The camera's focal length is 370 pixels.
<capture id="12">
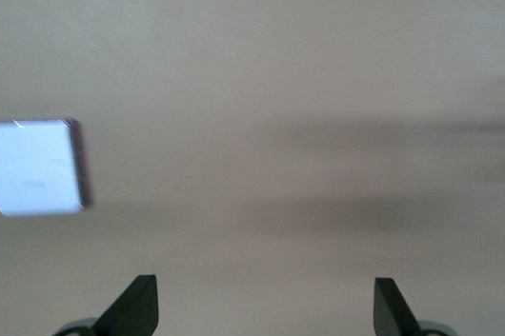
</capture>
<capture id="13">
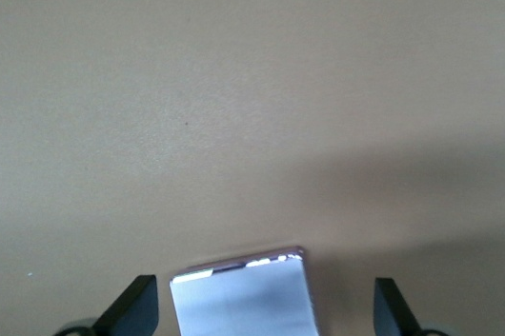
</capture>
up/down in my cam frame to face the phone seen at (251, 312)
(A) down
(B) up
A
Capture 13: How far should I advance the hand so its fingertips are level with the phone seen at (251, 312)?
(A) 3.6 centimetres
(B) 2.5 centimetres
A
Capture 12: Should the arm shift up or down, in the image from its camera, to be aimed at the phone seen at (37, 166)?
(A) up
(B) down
A
